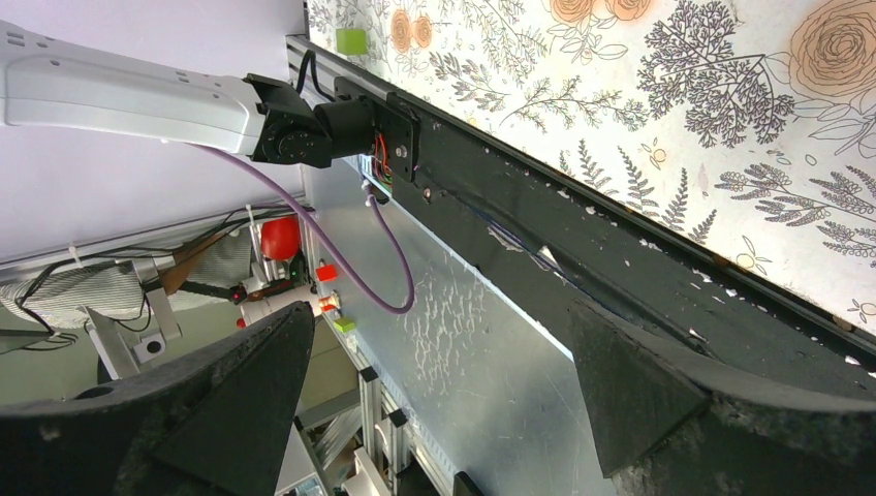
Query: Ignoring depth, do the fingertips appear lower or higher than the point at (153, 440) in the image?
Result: higher
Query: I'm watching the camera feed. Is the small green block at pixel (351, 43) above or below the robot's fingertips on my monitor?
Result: above
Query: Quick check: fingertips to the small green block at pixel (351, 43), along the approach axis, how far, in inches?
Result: 16.4
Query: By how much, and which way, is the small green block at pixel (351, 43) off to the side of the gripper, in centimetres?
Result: 10.1 left
